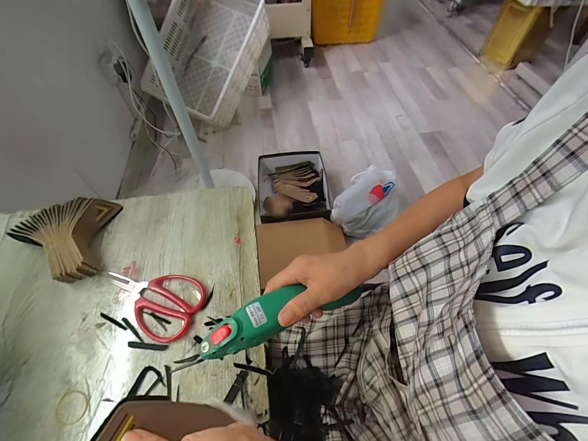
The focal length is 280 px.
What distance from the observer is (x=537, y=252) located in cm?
20.5

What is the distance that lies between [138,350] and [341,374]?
0.975 feet

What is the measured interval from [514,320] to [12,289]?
0.681m

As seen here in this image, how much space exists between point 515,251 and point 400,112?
1.607 meters

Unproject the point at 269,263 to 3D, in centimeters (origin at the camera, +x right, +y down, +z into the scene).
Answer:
(-9.5, 16.1, 107.4)

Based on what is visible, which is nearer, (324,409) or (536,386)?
(536,386)

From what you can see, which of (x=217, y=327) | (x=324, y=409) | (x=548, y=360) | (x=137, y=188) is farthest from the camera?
(x=137, y=188)

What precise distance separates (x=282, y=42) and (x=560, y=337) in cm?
230.2

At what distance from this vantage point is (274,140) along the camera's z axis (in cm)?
149.4

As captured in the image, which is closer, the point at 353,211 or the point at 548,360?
the point at 548,360

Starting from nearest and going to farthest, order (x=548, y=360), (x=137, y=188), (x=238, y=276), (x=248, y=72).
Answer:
(x=548, y=360)
(x=238, y=276)
(x=137, y=188)
(x=248, y=72)

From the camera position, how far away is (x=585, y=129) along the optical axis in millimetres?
195

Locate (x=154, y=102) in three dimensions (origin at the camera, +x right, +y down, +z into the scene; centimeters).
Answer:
(-77.9, -65.8, 158.8)

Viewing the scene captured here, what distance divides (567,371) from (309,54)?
2.112m

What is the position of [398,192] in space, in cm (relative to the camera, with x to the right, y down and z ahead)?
(43.5, -11.6, 118.0)

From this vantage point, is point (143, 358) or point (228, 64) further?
point (228, 64)

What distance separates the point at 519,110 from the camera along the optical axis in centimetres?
169.3

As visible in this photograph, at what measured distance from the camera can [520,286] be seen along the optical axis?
0.677 feet

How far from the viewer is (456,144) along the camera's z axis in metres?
1.469

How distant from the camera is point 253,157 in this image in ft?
4.704

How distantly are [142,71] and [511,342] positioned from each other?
173.5 cm

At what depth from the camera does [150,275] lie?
1.555 feet

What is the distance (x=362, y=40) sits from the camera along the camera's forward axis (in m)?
2.393
